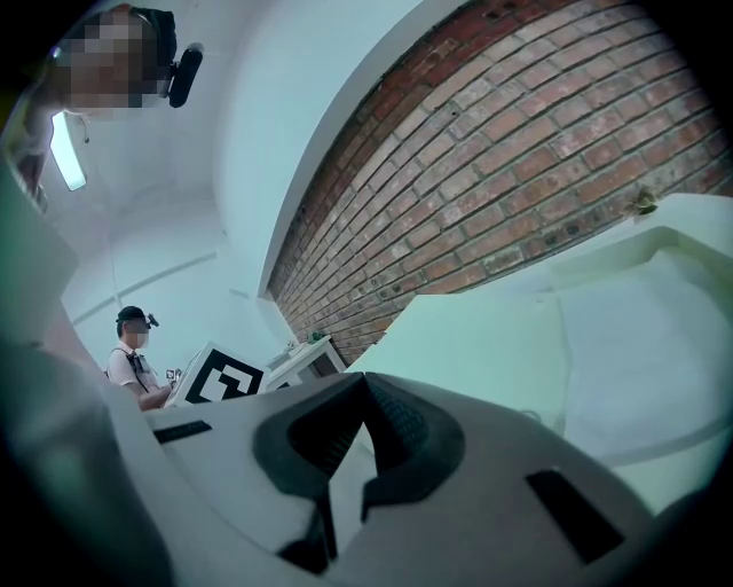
Operator: Looking at this photo, what's the depth of the spot at column 226, row 200? Answer in a sentence.
Robot: The scene depth at the spot at column 226, row 200 is 1.32 m.
Operator: At what distance from the camera does the spot at column 345, row 187 appear? Answer in a sentence.
Robot: From where the picture was taken, the spot at column 345, row 187 is about 0.62 m away.
Operator: is the spot at column 292, row 370 more distant from the lens than the spot at column 219, row 249
Reply YES or NO.
Robot: NO.
Operator: How far apart are the spot at column 209, row 251 and the spot at column 219, row 249 in real space, point to point? Answer in a sentence.
Robot: Measured in 3D, the distance from the spot at column 209, row 251 to the spot at column 219, row 249 is 0.13 m.
Operator: Find the depth of the spot at column 214, row 288. Answer in a sentence.
Robot: Relative to the camera, the spot at column 214, row 288 sits at a depth of 1.51 m.
Operator: Depth check: which is nearer the camera, the spot at column 339, row 364 or the spot at column 209, row 251? Answer in a sentence.
Robot: When the spot at column 339, row 364 and the spot at column 209, row 251 are compared by distance to the camera, the closer is the spot at column 339, row 364.
Operator: Give the 3D distance separating the spot at column 339, row 364 and the spot at column 345, row 187. Answer in a sentence.
Robot: Measured point to point, the spot at column 339, row 364 and the spot at column 345, row 187 are 1.06 m apart.
